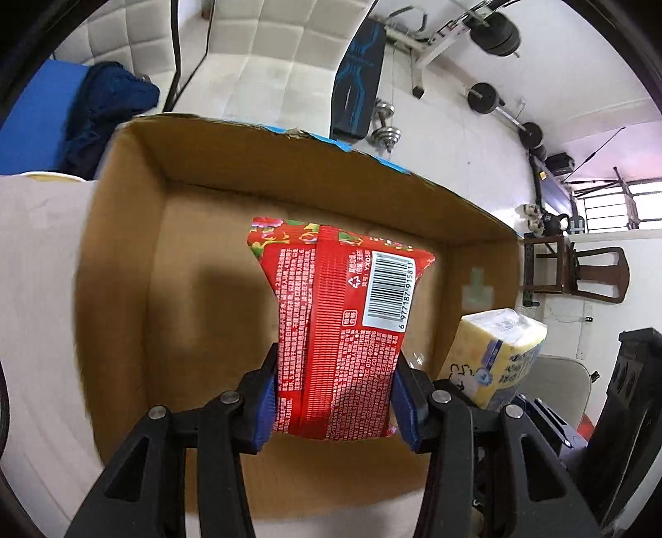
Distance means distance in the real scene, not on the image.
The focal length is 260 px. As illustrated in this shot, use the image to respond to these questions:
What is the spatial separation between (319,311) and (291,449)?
0.203 m

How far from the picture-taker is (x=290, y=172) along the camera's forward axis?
150mm

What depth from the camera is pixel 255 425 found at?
2.45 inches

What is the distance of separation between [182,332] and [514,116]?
2610 mm

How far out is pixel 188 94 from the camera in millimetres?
418

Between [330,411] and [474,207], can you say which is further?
[474,207]

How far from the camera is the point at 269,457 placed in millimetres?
189

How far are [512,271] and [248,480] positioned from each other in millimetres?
303

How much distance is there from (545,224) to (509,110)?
41.45 inches

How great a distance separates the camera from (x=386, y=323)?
3.56 inches

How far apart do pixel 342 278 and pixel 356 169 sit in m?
0.083

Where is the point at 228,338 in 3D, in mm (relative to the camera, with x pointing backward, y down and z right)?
(-198, 50, -91)

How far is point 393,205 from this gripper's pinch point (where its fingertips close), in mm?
117

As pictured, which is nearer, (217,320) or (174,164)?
(174,164)

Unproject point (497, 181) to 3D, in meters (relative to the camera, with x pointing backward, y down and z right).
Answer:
(-1.394, -0.675, 1.120)

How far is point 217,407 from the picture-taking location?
0.211ft

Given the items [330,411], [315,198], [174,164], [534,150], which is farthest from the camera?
[534,150]

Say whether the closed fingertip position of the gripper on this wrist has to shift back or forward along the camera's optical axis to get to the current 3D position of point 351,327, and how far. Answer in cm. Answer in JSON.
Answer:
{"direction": "back", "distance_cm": 4.2}

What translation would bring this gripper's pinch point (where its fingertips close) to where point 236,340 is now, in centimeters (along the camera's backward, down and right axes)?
(-7.0, 1.8, -8.4)

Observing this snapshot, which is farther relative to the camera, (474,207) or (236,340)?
(236,340)

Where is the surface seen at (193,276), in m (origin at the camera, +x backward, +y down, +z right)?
(-0.187, -0.003, -0.118)

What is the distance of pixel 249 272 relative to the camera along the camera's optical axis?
20.4 centimetres

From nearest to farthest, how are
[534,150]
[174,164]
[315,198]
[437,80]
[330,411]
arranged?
1. [330,411]
2. [174,164]
3. [315,198]
4. [437,80]
5. [534,150]

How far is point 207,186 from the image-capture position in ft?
0.593

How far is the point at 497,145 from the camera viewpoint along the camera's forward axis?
143.3 centimetres

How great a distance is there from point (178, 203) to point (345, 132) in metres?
0.897

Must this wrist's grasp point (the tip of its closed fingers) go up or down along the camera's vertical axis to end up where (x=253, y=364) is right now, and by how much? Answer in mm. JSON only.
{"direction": "down", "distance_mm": 40}
